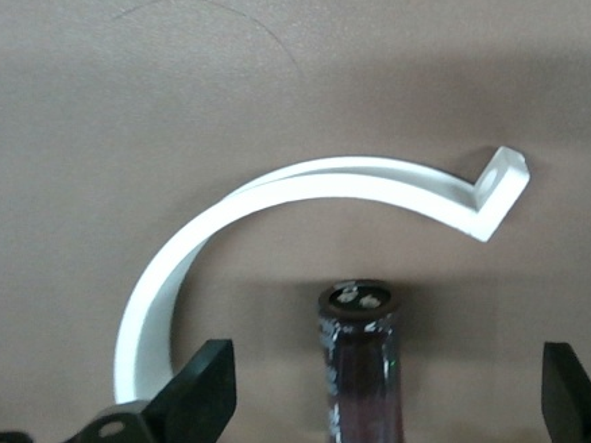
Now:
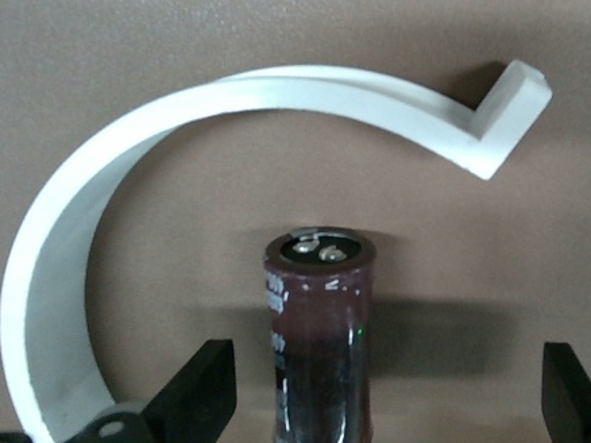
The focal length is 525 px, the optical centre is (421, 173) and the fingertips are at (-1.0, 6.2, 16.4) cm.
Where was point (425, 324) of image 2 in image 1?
[445, 355]
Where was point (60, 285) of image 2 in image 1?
[154, 337]
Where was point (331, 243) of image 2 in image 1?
[367, 293]
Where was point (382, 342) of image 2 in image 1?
[410, 370]
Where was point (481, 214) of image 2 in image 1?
[483, 263]
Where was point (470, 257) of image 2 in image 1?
[477, 298]
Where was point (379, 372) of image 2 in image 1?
[409, 395]
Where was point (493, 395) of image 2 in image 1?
[503, 412]
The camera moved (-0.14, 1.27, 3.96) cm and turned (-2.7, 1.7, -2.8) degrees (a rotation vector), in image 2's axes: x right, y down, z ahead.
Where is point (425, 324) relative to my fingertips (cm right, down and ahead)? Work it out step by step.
Same point in image 1: (445, 355)
Lens distortion: small
With the camera's turn undone = (445, 355) rotated by (2.7, -1.7, 2.8) degrees = (421, 328)
Disparity in x = 421 - 425 = -4 px, too small to triangulate
Depth by eye ≈ 16.1 cm
Right of the camera = (x - centre x) · depth / focal length = (425 - 421) · 16.1 / 525 = 0.1 cm
Down from the camera = (y - centre y) · depth / focal length = (324 - 173) · 16.1 / 525 = 4.6 cm
From the fingertips = (right, down, depth) - fingertips = (0.1, 4.6, 16.1) - (-1.0, 6.2, 16.4) = (1.1, -1.6, -0.3) cm
Would closing now pinch that exact spot? maybe
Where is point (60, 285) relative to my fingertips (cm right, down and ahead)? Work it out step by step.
Same point in image 1: (154, 337)
Lens distortion: small
With the camera's turn undone = (154, 337) rotated by (2.7, -1.7, 2.8) degrees = (131, 299)
Disparity in x = 131 - 60 = 71 px
Pixels from centre = 131 - 421 = -290 px
Depth = (focal length · move right - pixels from centre · move ahead) / disparity = (525 · (-0.14) - (-290) · 3.96) / 71 = (-73.5 - (-1148.4)) / 71 = 1074.9 / 71 = 15.1 cm
Right of the camera ≈ -10.5 cm
Down from the camera ≈ 3.3 cm
From the fingertips = (right, down, depth) - fingertips = (-10.5, 3.3, 15.1) - (-1.0, 6.2, 16.4) = (-9.5, -2.9, -1.3) cm
Would closing now pinch that exact spot? no
